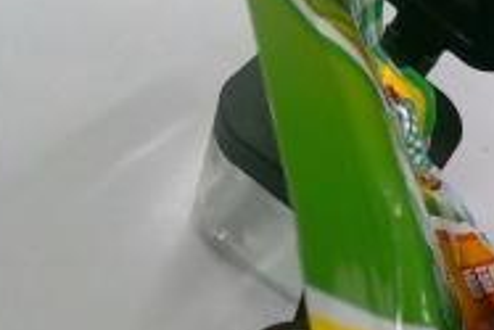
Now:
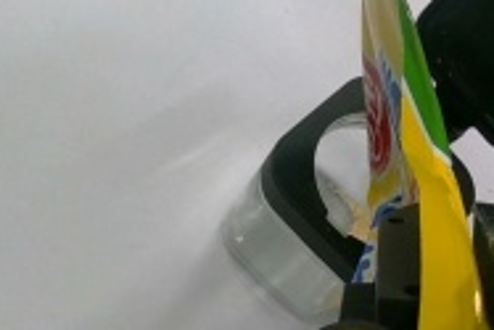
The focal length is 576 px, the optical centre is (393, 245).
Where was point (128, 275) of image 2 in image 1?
[93, 279]
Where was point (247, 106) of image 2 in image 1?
[206, 91]
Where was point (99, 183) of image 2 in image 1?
[50, 185]
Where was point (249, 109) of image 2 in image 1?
[209, 93]
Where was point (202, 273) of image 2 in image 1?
[177, 268]
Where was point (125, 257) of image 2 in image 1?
[88, 260]
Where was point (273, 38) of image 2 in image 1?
[226, 20]
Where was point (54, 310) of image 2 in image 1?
[12, 325]
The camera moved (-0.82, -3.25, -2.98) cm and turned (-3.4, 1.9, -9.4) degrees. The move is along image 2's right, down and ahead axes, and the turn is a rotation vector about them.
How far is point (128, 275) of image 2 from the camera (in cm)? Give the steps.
In image 1: (93, 279)
Lens distortion: small
Without the rotation = (93, 279) rotated by (3.4, -1.9, 9.4) degrees = (69, 193)
Parallax in y = 193 - 275 = -82 px
Pixels from centre = 193 - 245 = -52 px
Depth = (focal length * move down - pixels from centre * move ahead) / parallax = (576 * (-3.25) - (-52) * (-2.98)) / (-82) = (-1872 - 154.96) / (-82) = -2026.96 / (-82) = 24.7 cm
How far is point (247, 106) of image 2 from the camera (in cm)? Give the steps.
In image 1: (206, 91)
Lens distortion: small
Without the rotation = (206, 91) rotated by (3.4, -1.9, 9.4) degrees = (212, 21)
Parallax in y = 21 - 106 = -85 px
Pixels from centre = 21 - 245 = -224 px
Depth = (focal length * move down - pixels from centre * move ahead) / parallax = (576 * (-3.25) - (-224) * (-2.98)) / (-85) = (-1872 - 667.52) / (-85) = -2539.52 / (-85) = 29.9 cm
